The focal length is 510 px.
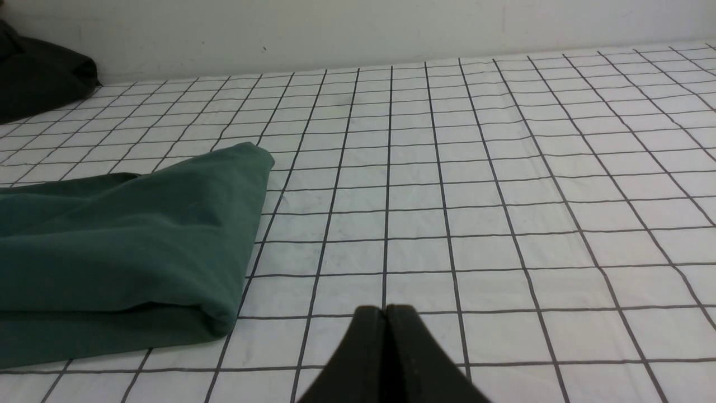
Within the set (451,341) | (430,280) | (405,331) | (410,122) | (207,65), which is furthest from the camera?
(207,65)

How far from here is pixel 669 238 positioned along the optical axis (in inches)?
14.26

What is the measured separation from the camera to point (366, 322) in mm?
104

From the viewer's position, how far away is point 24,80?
2.191ft

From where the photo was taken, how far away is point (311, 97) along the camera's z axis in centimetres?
65.5

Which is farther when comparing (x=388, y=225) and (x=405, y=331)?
(x=388, y=225)

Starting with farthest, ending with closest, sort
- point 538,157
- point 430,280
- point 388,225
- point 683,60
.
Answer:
point 683,60 > point 538,157 > point 388,225 > point 430,280

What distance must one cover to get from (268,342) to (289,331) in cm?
1.5

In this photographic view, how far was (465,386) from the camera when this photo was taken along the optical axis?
8.1 cm

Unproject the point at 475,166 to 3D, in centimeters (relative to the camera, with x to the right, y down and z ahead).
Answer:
(9.9, -4.1, 46.9)

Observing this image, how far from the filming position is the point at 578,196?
414 millimetres

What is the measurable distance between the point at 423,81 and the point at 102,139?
1.308 ft

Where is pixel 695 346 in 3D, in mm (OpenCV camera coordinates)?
(181, 76, 283)

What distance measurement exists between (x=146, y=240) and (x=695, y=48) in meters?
0.714

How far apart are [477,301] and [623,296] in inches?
3.54

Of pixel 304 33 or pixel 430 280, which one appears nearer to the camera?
pixel 430 280

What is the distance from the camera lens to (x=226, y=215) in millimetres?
363

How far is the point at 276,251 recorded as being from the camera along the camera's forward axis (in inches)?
15.29

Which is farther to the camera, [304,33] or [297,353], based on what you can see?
[304,33]

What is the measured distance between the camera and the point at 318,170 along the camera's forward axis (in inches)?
19.26

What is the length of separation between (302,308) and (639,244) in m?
0.239

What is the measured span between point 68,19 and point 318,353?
69.1 centimetres

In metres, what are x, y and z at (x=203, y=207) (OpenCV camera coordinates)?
(-0.120, -0.002, 0.370)
